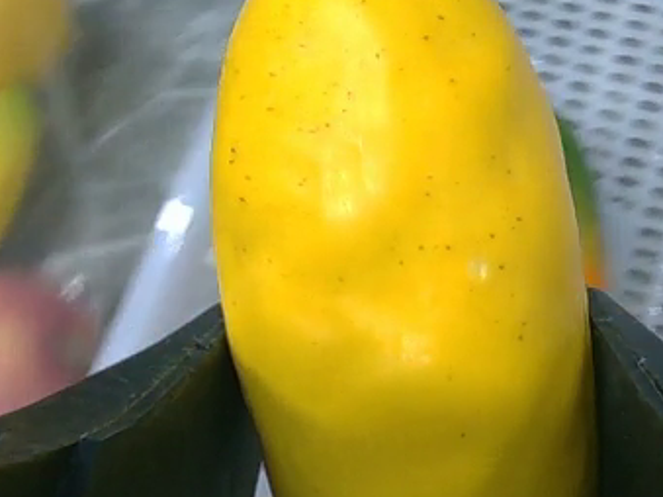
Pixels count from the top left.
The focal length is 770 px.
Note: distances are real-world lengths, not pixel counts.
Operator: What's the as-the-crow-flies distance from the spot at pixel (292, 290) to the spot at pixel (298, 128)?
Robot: Close to 2.1 cm.
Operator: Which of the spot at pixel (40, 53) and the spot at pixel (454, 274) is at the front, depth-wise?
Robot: The spot at pixel (454, 274) is nearer the lens.
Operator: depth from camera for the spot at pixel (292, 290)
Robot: Its depth is about 10.3 cm.
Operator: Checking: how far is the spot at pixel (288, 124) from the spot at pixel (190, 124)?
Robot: I'd say 28.0 cm.
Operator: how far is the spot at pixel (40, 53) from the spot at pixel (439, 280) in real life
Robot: ~31.6 cm
